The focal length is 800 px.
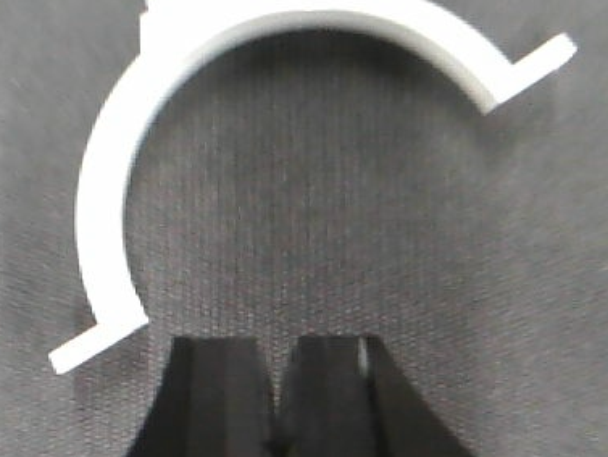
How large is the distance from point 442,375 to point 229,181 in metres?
0.078

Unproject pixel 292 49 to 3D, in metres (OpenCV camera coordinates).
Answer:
(-0.003, -0.050, 0.221)

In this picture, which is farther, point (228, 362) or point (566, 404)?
point (566, 404)

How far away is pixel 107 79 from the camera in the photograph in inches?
8.76

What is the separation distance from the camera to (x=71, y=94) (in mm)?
223

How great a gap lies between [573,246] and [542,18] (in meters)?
0.063

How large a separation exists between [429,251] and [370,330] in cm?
2.7

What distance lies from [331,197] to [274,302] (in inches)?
1.30

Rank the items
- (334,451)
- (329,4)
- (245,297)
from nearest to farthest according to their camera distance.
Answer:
1. (334,451)
2. (329,4)
3. (245,297)

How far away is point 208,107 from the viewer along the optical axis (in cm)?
22.2

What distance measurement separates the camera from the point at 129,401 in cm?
22.4

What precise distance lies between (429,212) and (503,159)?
0.98 inches

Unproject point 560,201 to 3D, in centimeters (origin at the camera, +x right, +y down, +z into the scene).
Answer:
(6.9, -0.8, 22.0)

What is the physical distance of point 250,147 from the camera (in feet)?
0.729

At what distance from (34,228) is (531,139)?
14.0 cm

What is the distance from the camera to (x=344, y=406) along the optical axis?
3.69 inches

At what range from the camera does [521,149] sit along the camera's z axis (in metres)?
0.220

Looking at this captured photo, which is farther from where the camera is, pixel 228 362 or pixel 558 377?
pixel 558 377

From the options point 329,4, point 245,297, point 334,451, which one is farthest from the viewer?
point 245,297

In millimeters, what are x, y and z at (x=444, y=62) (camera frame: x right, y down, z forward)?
(37, -44, 211)

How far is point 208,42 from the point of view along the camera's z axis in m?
0.205

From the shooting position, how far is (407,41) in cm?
20.9

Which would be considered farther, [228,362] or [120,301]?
[120,301]
